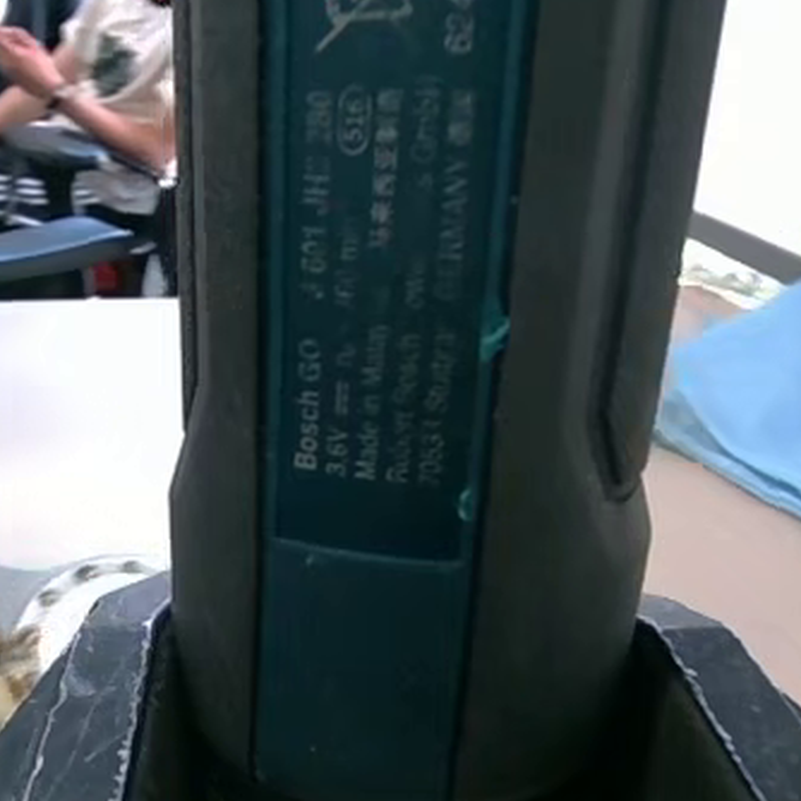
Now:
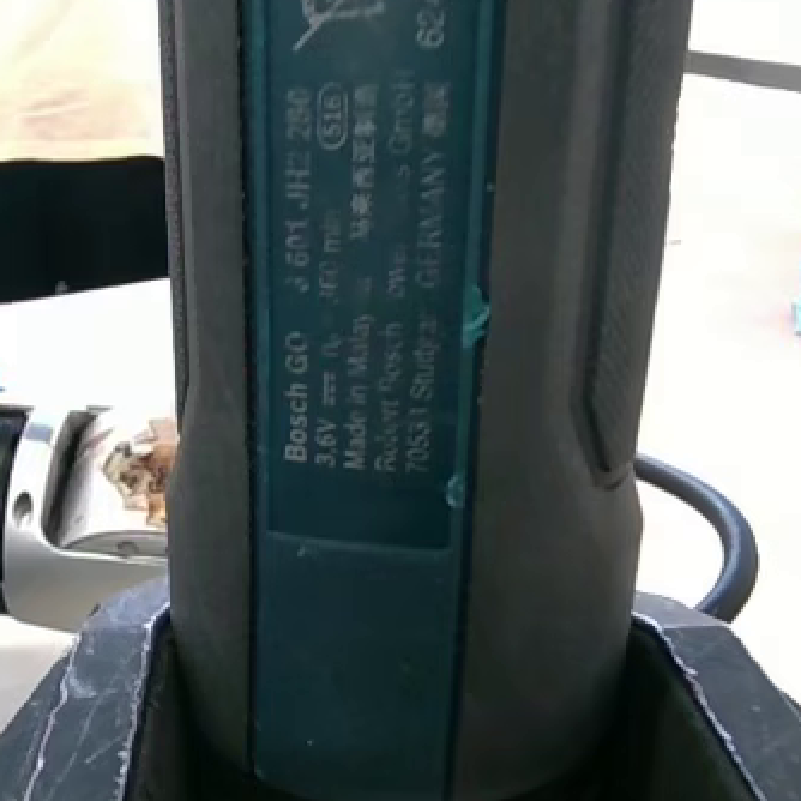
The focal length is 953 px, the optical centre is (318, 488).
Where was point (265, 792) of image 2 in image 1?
on the gripper
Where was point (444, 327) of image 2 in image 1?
moved
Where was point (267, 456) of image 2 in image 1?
moved
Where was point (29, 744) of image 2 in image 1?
on the gripper
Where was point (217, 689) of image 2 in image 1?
on the gripper
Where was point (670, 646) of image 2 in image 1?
on the gripper
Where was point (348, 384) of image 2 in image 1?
moved
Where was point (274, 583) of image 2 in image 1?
on the gripper
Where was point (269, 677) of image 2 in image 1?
on the gripper
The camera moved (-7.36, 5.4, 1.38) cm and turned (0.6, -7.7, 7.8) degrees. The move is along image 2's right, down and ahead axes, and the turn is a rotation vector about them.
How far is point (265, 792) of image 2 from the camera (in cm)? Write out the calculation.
Match in image 1: it moves with the camera, so can't triangulate
Estimated depth ≈ 7.3 cm
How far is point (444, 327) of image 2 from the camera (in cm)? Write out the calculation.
Match in image 1: it moved, so can't triangulate
Estimated depth ≈ 5.8 cm
